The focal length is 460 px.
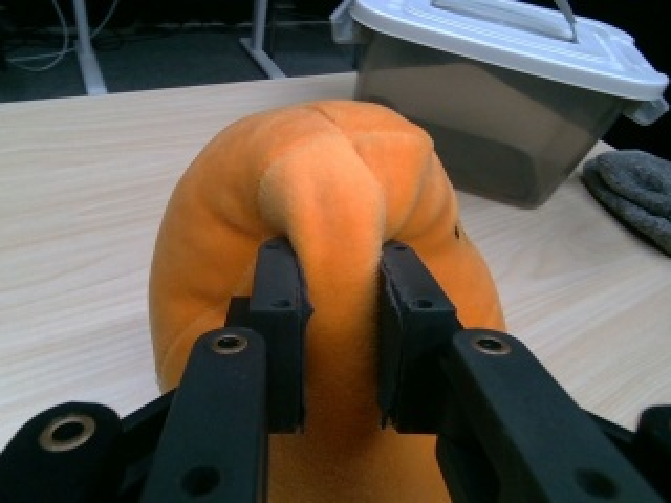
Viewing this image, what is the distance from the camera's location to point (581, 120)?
376mm

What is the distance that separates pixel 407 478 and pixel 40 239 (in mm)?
290

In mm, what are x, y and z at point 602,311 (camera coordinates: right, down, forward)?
(201, 45, 363)

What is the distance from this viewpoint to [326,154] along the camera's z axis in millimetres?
99

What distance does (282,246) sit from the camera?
0.10 metres

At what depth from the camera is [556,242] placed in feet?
1.37

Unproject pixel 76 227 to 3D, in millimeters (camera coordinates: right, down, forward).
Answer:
(-182, -17, 303)

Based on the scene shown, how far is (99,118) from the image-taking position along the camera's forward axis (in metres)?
0.41

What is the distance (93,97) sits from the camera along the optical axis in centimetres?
42.8

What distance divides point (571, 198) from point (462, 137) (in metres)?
0.15

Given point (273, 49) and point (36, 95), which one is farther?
point (273, 49)

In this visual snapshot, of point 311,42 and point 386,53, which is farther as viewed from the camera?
point 311,42

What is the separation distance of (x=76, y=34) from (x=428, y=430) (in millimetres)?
2254

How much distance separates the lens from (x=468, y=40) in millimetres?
338

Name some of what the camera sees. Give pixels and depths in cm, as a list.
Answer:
- orange plush pumpkin toy (311,210): 9.5 cm

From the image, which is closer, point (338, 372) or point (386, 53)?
point (338, 372)

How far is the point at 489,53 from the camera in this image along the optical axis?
0.34 m

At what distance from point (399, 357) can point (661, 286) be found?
0.41 metres
